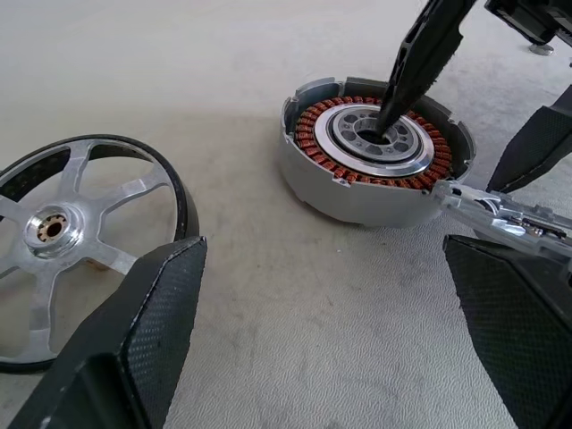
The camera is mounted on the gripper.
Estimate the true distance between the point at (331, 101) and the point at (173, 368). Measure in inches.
4.5

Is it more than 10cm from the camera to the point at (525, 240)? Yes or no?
No.

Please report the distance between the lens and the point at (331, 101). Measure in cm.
14.3

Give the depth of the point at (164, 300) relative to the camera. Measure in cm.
6.6

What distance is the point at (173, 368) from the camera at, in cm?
7.2

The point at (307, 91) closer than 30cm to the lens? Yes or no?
Yes.

